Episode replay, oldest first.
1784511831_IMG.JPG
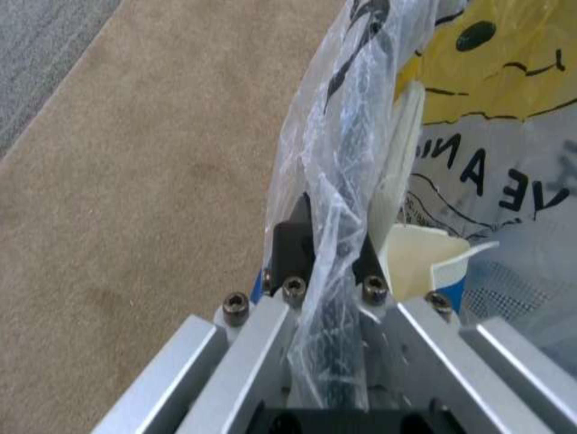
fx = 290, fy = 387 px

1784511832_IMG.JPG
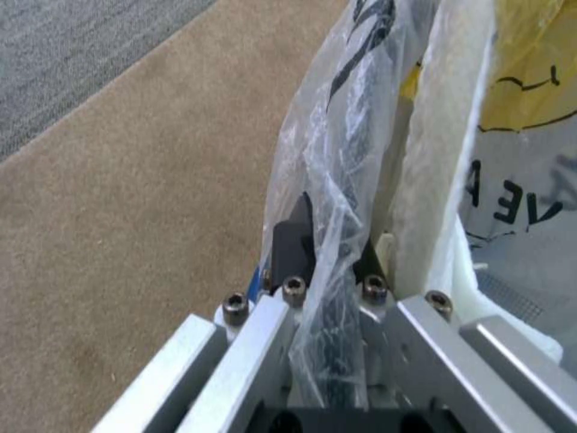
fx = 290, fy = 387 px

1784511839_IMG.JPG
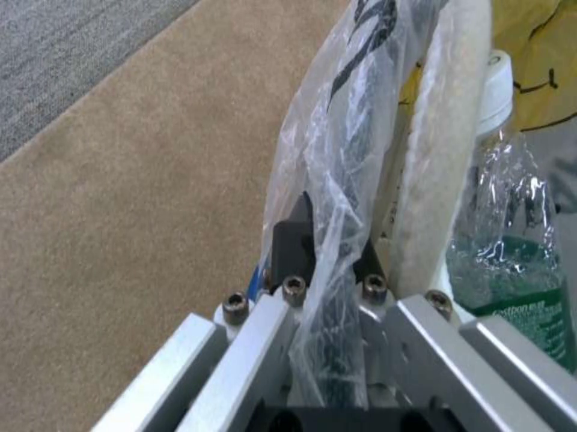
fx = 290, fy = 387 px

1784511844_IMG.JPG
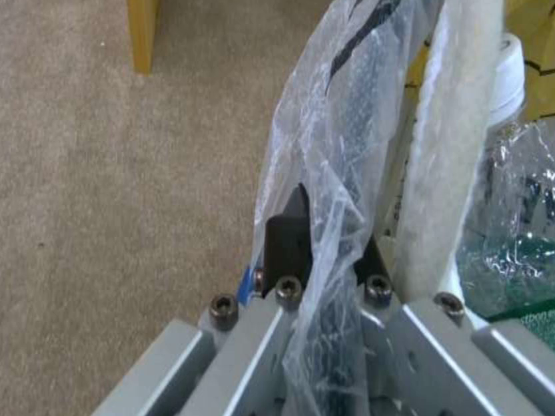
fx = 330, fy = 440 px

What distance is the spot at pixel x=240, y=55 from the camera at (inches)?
24.5in.
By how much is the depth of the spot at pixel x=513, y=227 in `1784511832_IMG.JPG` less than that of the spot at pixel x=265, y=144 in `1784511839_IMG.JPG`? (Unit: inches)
13.4in.
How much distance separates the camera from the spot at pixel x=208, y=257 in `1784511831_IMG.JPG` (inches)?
16.8in.
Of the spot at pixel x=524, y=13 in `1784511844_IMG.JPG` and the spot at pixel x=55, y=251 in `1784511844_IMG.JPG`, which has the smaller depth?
The spot at pixel x=524, y=13 in `1784511844_IMG.JPG`.
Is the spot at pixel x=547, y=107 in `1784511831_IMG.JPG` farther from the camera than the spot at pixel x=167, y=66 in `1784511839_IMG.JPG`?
No.
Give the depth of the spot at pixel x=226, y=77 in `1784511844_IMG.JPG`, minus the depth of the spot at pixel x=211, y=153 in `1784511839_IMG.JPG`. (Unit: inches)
3.9in.
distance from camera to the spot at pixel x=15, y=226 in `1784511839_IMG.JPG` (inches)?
14.2in.
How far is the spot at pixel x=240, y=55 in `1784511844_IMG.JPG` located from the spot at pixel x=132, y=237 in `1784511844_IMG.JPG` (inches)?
13.4in.
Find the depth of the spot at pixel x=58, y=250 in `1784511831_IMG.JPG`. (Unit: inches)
15.8in.
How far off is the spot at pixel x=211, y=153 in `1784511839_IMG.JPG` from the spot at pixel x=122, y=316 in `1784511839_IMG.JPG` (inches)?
9.0in.
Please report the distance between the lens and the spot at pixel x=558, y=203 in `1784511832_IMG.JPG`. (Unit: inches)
6.6in.
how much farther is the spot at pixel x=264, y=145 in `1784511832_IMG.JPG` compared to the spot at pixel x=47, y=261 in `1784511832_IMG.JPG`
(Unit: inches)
5.7in.
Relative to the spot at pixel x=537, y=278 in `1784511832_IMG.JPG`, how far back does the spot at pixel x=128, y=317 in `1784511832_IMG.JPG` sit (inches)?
6.4in.
